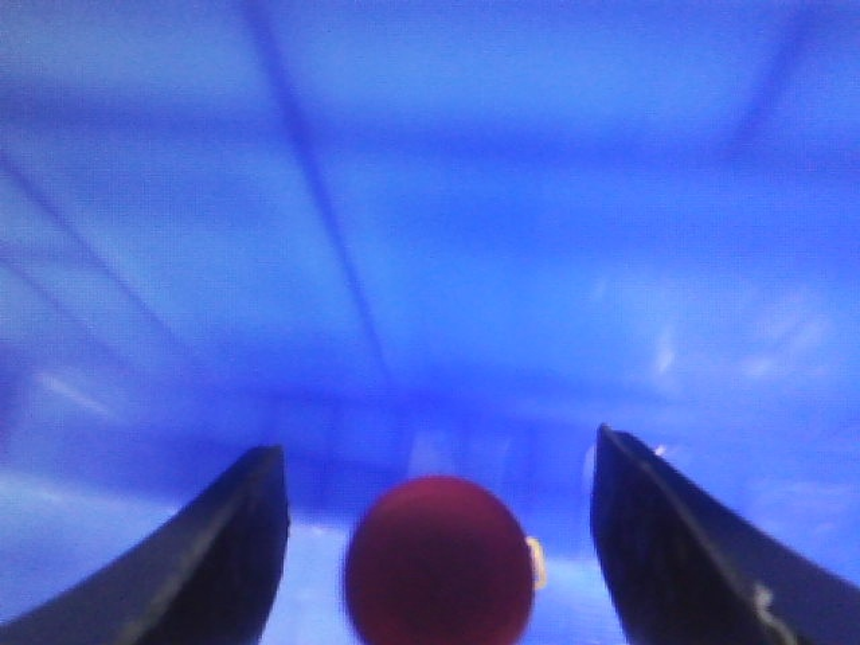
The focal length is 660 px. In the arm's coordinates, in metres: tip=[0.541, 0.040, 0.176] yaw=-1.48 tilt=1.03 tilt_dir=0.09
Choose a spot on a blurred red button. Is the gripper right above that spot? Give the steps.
Blurred red button: pixel (433, 562)
Going straight down, the gripper lands at: (443, 551)
Offset right in the image ≈ -0.002 m
Offset up in the image ≈ -0.003 m
Image right, in the arm's axes = (cos(yaw), sin(yaw)) = (cos(-1.48), sin(-1.48)) = (0.091, -0.996)
Image up, in the arm's axes = (-sin(yaw), cos(yaw)) = (0.996, 0.091)
Move = offset right × image right + offset up × image up = -0.002 × (0.091, -0.996) + (-0.003) × (0.996, 0.091) = (-0.003, 0.002) m
Target = tip + move = (0.541, 0.040) + (-0.003, 0.002) = (0.538, 0.042) m
Length of the move = √((-0.003)² + 0.002²) = 0.004 m
Lined up (within 0.02 m)? 0.004 < 0.02, so yes
